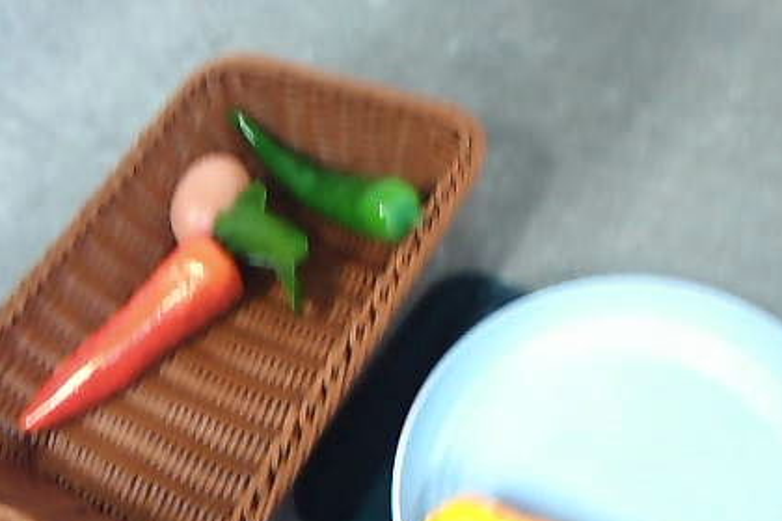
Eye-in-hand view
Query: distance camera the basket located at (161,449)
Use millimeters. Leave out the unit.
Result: 435
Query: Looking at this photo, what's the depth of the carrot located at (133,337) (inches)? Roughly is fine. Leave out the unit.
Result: 17
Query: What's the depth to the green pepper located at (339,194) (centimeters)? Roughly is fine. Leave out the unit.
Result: 44
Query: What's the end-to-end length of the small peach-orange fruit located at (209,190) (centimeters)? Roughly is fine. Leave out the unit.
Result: 6
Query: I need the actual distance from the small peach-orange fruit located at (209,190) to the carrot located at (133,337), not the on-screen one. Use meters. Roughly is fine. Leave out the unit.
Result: 0.09
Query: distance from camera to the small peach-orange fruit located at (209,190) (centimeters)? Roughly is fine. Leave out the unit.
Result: 46
